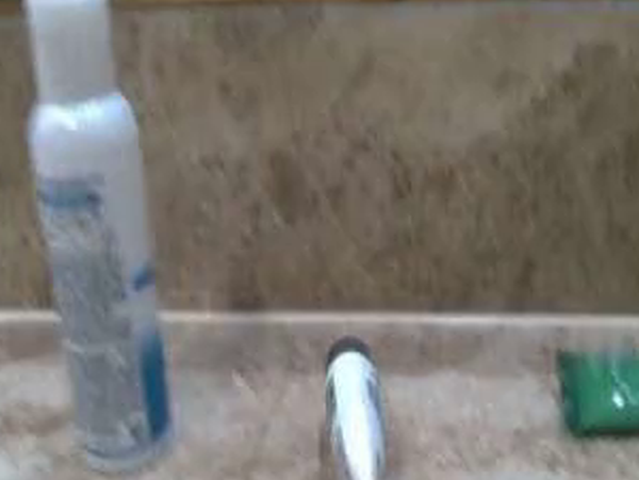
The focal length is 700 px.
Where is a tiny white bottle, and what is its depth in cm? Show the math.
Location: (101, 225)
Endpoints: (44, 232), (147, 218)
Apparent size = sqrt((147 - 44)^2 + (232 - 218)^2) = 104 px
Real size: about 3.7 cm
Distance = focal length * real size / apparent size = 700 * 3.7 / 104 = 24.9 cm
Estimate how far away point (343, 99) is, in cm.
34.9
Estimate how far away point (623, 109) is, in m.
0.34
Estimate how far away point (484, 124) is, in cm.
34.6
